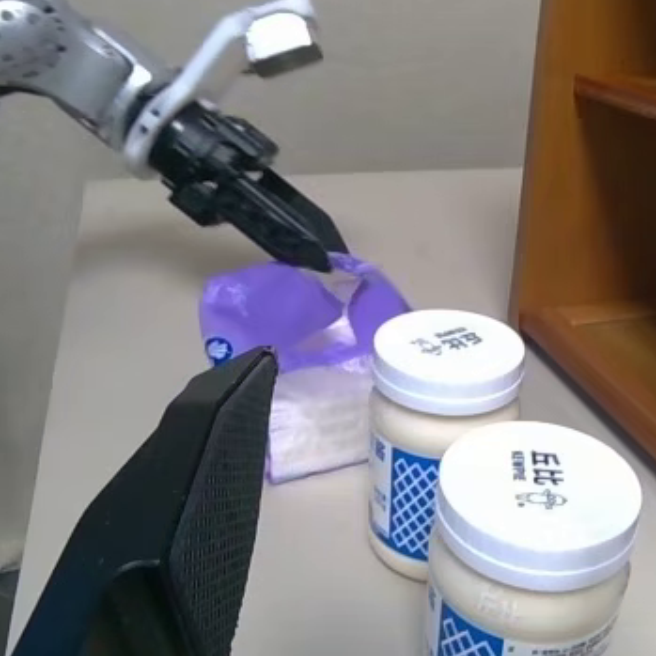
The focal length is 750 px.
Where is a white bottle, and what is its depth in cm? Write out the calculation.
Location: (538, 515)
Edges: (431, 552), (627, 578)
Apparent span = sqrt((627 - 431)^2 + (578 - 552)^2) = 198 px
Actual span: about 4.7 cm
Distance from the camera = focal length * actual span / apparent span = 750 * 4.7 / 198 = 17.8 cm
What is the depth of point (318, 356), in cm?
29.3
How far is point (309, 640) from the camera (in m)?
0.23
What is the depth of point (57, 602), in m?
0.06
